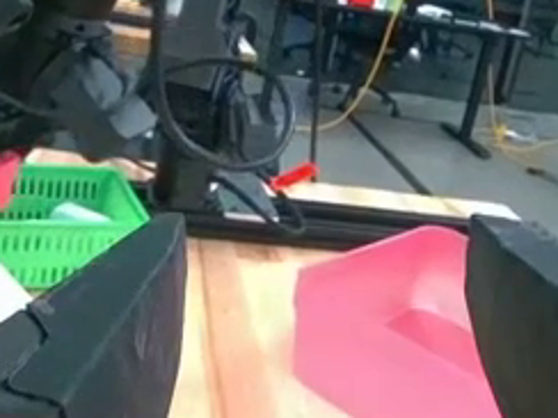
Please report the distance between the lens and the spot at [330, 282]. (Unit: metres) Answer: about 0.494 metres
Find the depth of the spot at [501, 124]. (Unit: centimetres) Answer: about 493.4 centimetres
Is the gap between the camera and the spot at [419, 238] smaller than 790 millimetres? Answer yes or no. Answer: yes
